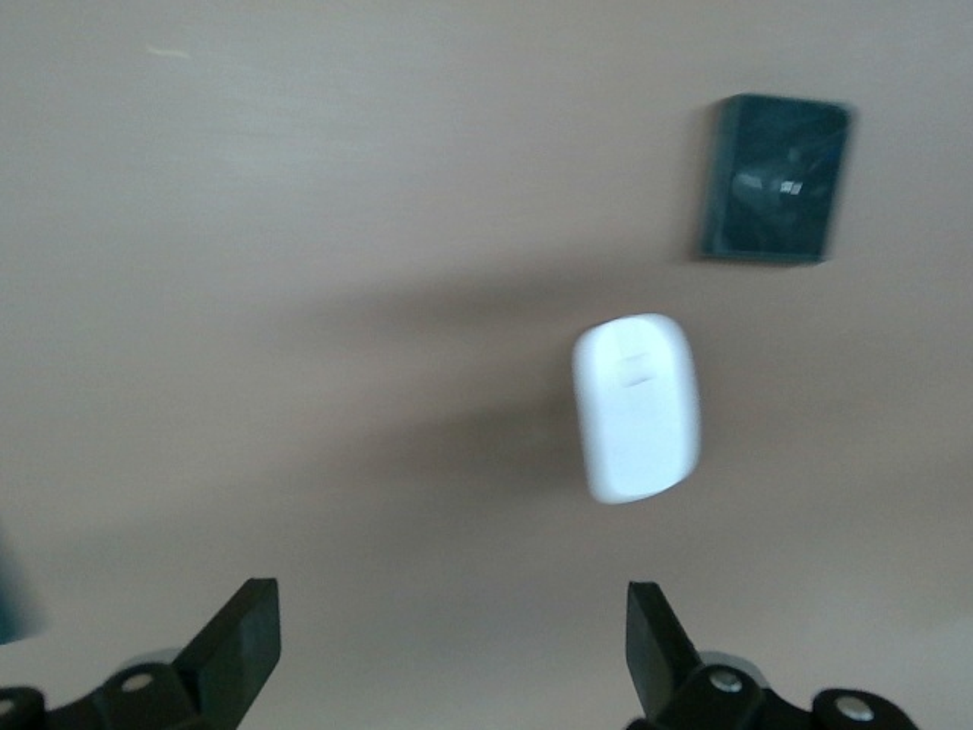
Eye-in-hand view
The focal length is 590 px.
Prompt: can u tell if the white mouse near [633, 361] is left or right of gripper
Response: right

Prompt: For the gripper to line up with the white mouse, what vertical move in the gripper frame is needed?
Response: 5 centimetres up

Prompt: if the hand moves 40 centimetres straight ahead, does it still fall short of the white mouse
Reply YES or NO.
Response: NO

